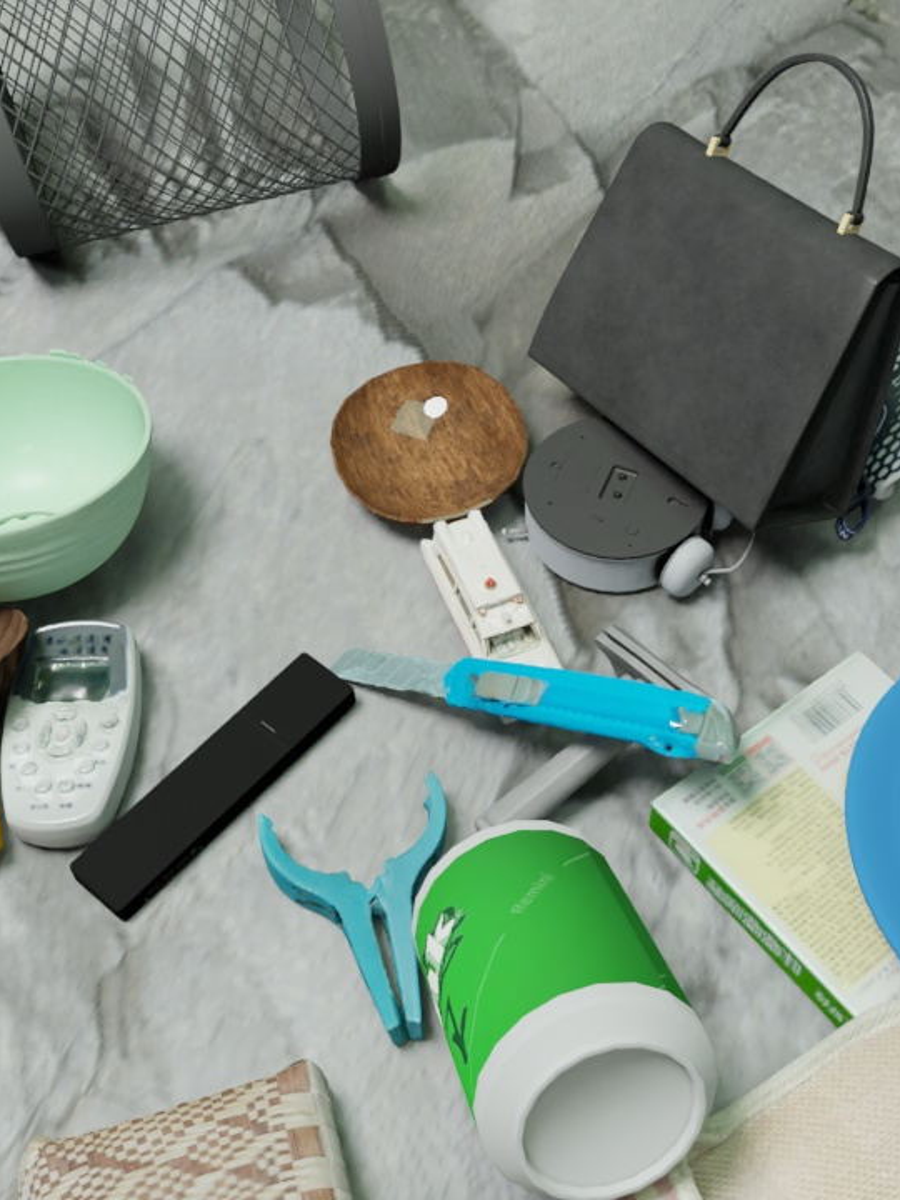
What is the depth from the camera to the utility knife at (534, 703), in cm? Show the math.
Edges: (340, 657), (737, 736)
True size across the line of sight ~ 18.1 cm
Apparent size = sqrt((737 - 340)**2 + (736 - 657)**2) = 405 px
Focal length ~ 1530 px
Distance = focal length * true size / apparent size = 1530 * 18.1 / 405 = 68.4 cm
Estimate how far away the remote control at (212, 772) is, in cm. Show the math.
Edges: (93, 896), (332, 673)
True size across the line of sight ~ 15.1 cm
Apparent size = sqrt((332 - 93)**2 + (896 - 673)**2) = 327 px
Distance = focal length * true size / apparent size = 1530 * 15.1 / 327 = 70.7 cm
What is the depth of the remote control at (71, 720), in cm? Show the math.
Edges: (91, 621), (49, 849)
True size across the line of sight ~ 10.8 cm
Apparent size = sqrt((91 - 49)**2 + (849 - 621)**2) = 232 px
Distance = focal length * true size / apparent size = 1530 * 10.8 / 232 = 71.2 cm
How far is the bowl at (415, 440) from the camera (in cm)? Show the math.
Edges: (330, 443), (528, 443)
True size across the line of sight ~ 10.5 cm
Apparent size = 528 - 330 = 198 px
Distance = focal length * true size / apparent size = 1530 * 10.5 / 198 = 81.1 cm
